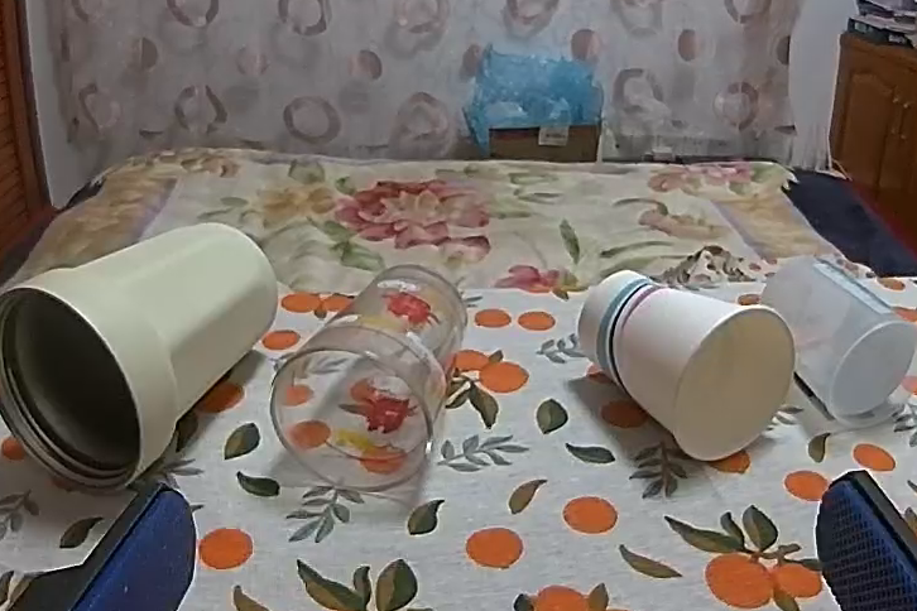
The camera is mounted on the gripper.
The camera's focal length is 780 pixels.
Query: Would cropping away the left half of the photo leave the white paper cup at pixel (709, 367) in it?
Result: Yes
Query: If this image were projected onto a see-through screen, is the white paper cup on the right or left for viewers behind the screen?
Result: Left
